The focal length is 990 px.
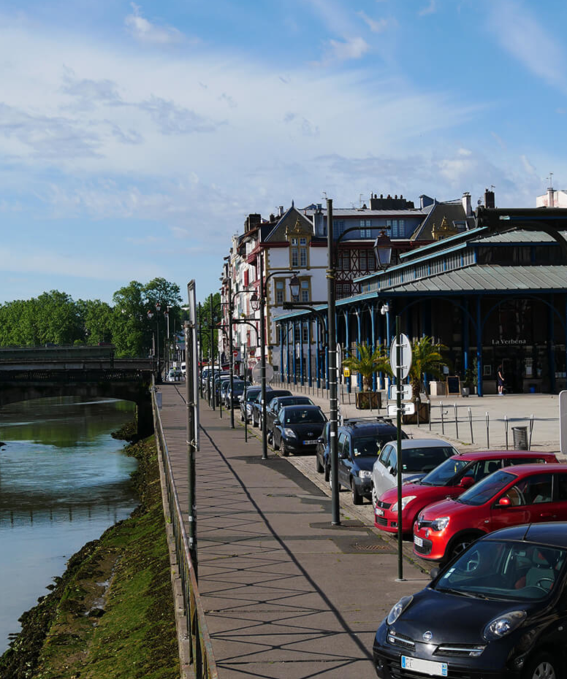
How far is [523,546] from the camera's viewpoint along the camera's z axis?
9846 millimetres

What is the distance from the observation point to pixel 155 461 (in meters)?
44.0

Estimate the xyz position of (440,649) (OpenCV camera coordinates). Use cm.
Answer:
(138, 273, 865)

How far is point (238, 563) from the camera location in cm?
1536

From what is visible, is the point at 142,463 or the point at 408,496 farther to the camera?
the point at 142,463

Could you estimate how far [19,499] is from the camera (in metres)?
39.5

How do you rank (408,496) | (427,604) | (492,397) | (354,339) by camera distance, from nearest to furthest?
(427,604)
(408,496)
(492,397)
(354,339)

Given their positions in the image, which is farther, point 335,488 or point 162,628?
point 335,488

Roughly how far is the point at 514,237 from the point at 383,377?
42.5 feet

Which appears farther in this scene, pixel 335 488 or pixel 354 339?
pixel 354 339

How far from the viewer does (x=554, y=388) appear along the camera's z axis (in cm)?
6014

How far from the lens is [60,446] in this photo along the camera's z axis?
6271 cm

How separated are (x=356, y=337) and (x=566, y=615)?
66.4m

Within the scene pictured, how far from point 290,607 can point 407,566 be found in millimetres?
3138

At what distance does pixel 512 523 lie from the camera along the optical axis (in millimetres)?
14473

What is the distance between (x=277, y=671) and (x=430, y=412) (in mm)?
36292

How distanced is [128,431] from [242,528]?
53369 mm

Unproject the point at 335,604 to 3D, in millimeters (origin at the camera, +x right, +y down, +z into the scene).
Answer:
(662, 3363, 12478)

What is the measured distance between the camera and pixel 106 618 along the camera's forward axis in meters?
17.7

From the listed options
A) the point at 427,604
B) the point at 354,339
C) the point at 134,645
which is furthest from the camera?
the point at 354,339

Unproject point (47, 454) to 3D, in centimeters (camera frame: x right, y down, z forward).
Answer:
(-1373, 671, 5764)

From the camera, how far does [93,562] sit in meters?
23.3

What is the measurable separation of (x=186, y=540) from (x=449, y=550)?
13.0 ft
